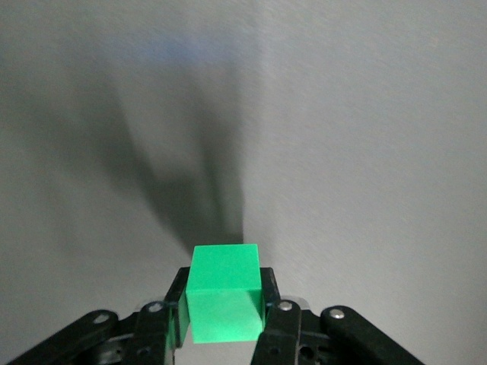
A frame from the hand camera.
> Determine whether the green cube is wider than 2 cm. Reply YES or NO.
YES
